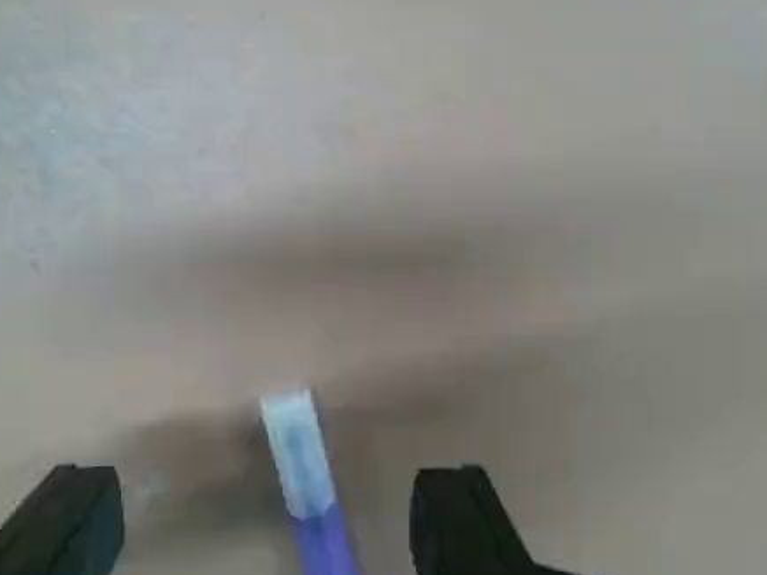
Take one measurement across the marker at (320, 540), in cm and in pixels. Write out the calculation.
Real span ≈ 1.6 cm
Opposite edges: (296, 547), (347, 534)
Span in pixels = √((347 − 296)² + (547 − 534)²) = 53 px
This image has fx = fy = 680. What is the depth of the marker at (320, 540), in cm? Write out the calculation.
Depth = focal length × real span ÷ span in pixels = 680 × 1.6 ÷ 53 = 20.5 cm
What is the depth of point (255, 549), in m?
0.210
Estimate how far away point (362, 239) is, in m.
0.200
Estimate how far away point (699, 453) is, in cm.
21.2
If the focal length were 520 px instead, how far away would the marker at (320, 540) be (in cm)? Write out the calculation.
Depth = focal length × real span ÷ span in pixels = 520 × 1.6 ÷ 53 = 15.7 cm
